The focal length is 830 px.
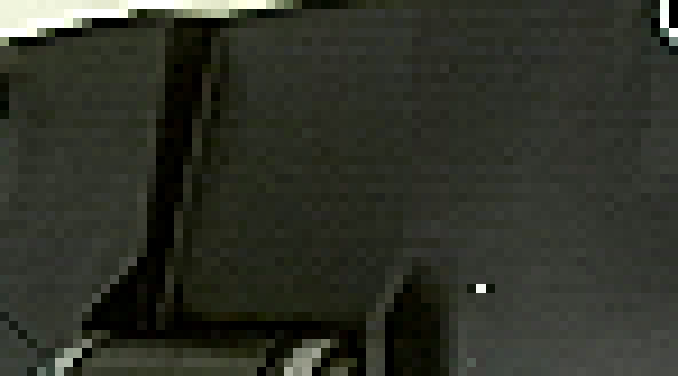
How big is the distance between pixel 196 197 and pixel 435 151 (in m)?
0.201

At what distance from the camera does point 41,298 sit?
1.982 feet

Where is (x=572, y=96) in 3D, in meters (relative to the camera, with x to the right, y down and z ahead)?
(0.129, -0.051, 0.452)

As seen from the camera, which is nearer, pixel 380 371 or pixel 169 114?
pixel 380 371

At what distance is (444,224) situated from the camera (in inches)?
18.30

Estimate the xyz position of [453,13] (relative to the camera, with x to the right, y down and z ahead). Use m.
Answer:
(0.069, -0.103, 0.497)

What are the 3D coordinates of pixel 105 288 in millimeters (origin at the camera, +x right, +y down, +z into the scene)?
(-156, 69, 572)

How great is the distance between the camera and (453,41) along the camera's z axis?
0.492 m

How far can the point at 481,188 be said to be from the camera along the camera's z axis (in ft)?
1.513

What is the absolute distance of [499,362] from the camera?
432 mm

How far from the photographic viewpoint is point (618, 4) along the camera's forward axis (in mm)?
451

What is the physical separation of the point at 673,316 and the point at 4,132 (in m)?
0.507

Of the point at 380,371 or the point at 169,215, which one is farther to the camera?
the point at 169,215

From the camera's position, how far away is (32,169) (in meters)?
0.642

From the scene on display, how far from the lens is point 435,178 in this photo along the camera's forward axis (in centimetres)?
47.4

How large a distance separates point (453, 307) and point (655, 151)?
0.136 m

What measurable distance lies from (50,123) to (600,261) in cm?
42.2

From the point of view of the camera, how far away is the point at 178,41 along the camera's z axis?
61.9cm

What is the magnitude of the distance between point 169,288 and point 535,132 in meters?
0.278

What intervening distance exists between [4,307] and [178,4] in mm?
447
